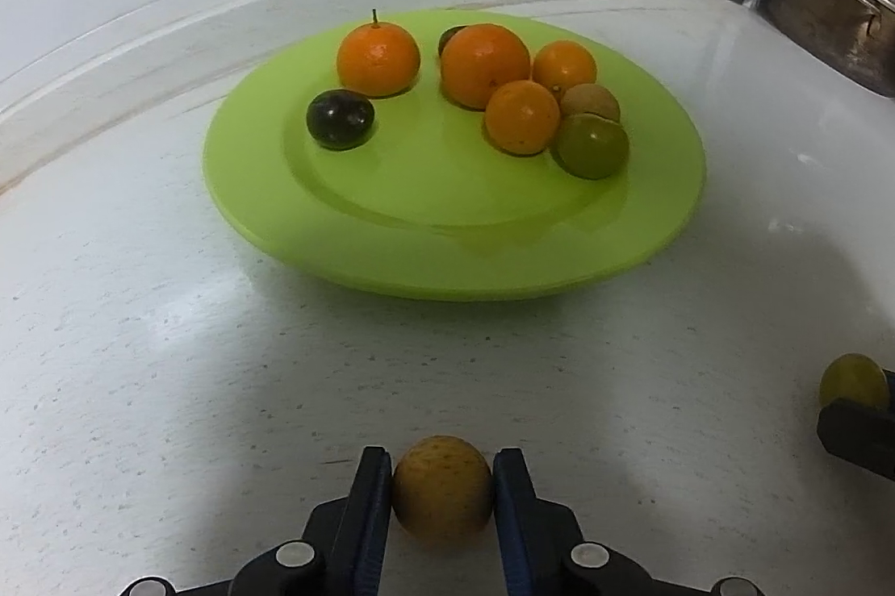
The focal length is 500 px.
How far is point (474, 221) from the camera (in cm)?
17.4
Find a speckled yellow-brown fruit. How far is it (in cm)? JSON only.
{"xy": [440, 479], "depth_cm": 10.6}
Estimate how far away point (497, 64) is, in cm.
19.0
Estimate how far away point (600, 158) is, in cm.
17.6
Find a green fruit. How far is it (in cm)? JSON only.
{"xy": [592, 147], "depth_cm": 17.5}
